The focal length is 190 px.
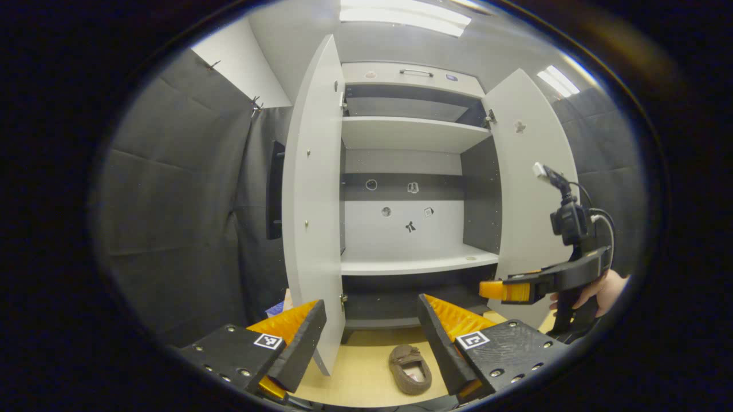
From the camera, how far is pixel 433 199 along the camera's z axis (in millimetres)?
703

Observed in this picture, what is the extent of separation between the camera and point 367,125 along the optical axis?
51.7 cm

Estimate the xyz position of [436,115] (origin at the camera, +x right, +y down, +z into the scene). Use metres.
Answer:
(0.309, -0.467, 0.679)

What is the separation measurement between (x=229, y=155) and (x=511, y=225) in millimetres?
1407

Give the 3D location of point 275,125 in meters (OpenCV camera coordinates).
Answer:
(-0.611, -0.626, 0.999)

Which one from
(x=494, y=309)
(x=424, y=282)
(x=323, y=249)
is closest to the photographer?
(x=323, y=249)

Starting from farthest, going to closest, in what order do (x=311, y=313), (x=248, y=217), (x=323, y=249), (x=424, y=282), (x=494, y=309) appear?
(x=248, y=217), (x=424, y=282), (x=494, y=309), (x=323, y=249), (x=311, y=313)

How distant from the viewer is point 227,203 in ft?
2.751

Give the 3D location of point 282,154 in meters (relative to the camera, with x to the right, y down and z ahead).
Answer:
(-0.108, -0.077, 0.206)

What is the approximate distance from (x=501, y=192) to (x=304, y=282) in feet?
1.893

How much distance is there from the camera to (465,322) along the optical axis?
0.083m

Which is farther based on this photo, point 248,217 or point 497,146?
point 248,217

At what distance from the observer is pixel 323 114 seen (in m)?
0.271

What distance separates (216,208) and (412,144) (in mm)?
1046

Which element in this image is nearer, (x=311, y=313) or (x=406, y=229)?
(x=311, y=313)

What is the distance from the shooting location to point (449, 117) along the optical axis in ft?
2.243

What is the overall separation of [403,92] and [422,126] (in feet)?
0.633

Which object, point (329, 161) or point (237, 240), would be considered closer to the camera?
point (329, 161)

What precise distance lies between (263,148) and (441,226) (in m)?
1.126

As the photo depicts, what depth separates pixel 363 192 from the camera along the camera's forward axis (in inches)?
27.55

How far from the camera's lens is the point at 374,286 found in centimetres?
68.3

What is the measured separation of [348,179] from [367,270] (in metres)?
0.416

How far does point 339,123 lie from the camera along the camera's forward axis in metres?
0.444
